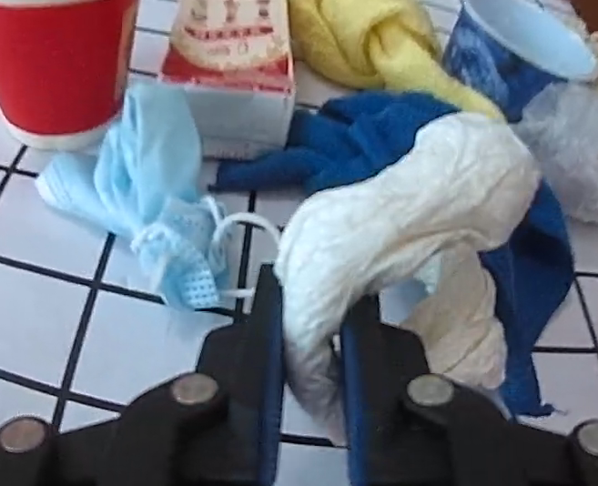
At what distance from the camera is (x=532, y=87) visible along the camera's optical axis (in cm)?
22.9

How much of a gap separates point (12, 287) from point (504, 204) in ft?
0.461

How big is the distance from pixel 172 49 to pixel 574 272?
0.179 m

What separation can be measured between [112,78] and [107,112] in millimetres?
15

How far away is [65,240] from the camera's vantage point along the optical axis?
0.564ft

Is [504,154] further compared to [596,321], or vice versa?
[596,321]

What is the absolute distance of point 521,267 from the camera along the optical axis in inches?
7.63

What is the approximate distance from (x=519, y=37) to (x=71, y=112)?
236 mm

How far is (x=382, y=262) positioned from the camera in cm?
9.9

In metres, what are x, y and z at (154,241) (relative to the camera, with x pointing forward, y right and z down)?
(0.153, -0.040, 0.000)

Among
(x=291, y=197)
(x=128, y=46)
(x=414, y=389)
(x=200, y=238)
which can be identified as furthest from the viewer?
(x=291, y=197)

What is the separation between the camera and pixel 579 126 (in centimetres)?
20.2

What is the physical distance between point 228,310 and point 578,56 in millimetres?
224

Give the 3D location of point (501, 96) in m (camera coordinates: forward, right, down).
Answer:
(0.242, 0.096, -0.066)

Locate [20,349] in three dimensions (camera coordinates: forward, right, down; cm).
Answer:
(14.5, -7.9, 3.3)

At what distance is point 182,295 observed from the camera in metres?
0.157

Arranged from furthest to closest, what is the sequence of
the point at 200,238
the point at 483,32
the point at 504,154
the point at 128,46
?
the point at 483,32, the point at 128,46, the point at 200,238, the point at 504,154

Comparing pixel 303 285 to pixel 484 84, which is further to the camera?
pixel 484 84

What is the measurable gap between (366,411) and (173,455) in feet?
0.091

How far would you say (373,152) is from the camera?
0.606 feet

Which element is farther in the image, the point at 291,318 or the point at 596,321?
the point at 596,321

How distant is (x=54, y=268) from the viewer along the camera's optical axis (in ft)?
0.541

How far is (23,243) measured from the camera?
0.167m
